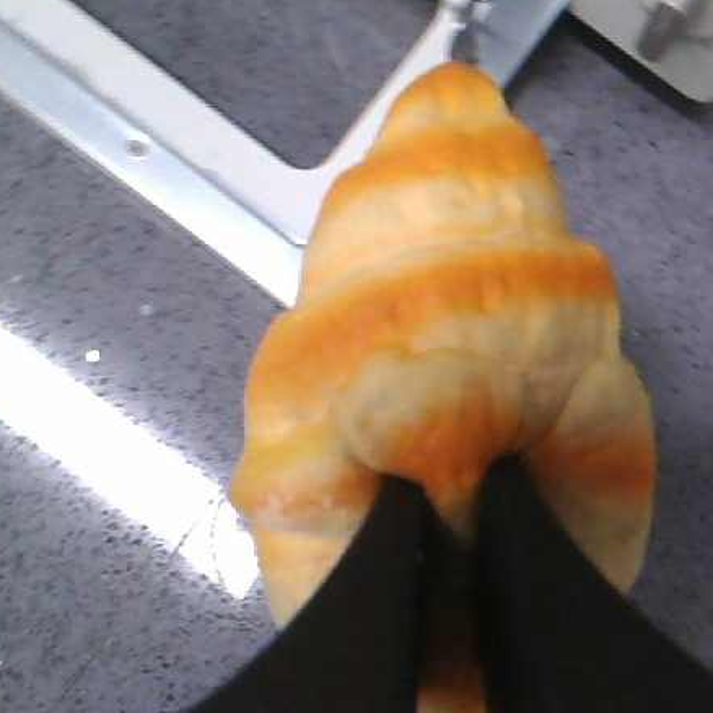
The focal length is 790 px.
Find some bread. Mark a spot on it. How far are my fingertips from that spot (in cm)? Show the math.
Where the fingertips would meet: pixel (463, 521), depth ≈ 11.7 cm
Bread: pixel (446, 342), depth ≈ 10.9 cm
Ahead = object depth − fingertip depth = 10.9 − 11.7 = -0.8 cm
Right of the fingertips ≈ -0.2 cm
Down from the fingertips ≈ -2.7 cm
Total distance = √(ahead² + right² + down²) = √((-0.8)² + (-0.2)² + (-2.7)²) = 2.8 cm
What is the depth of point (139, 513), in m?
0.285
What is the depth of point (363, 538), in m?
0.091
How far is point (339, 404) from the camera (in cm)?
10.9
